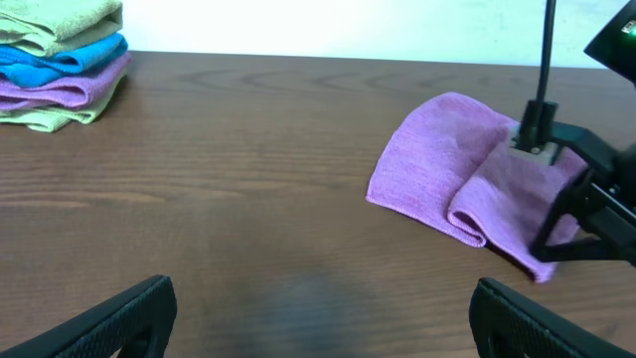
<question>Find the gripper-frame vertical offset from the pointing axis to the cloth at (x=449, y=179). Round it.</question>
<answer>Move the gripper 9 cm down.</answer>
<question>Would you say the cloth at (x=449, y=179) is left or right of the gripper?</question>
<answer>Pretty sure it's right.</answer>
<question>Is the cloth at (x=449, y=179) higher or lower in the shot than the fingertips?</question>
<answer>In the shot, the cloth at (x=449, y=179) appears higher than the fingertips.</answer>
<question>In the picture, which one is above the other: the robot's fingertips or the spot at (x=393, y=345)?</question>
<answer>In the picture, the robot's fingertips are above the spot at (x=393, y=345).</answer>
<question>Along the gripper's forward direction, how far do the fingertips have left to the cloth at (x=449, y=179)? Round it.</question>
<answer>It's 26 cm.</answer>
